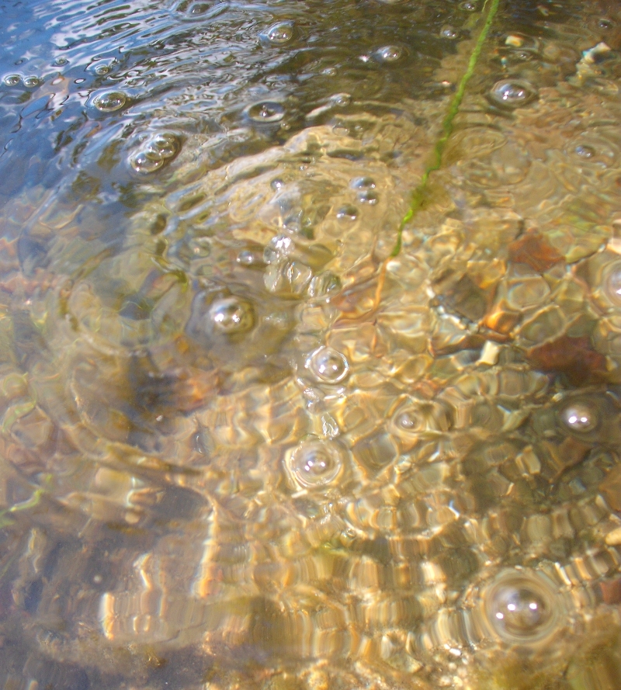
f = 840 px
[request] What's the camera's distance to the surface at 39,167, in cm? A rough figure will do.
[reply] 54
[request] How distant is the surface at 260,150 from the reddish stone @ 570,358, in cm? A rough figure will do.
[reply] 23
[request] What is the range offset of the surface at 32,126 behind the reddish stone @ 570,358, in cm? A rough figure will do.
[reply] 14
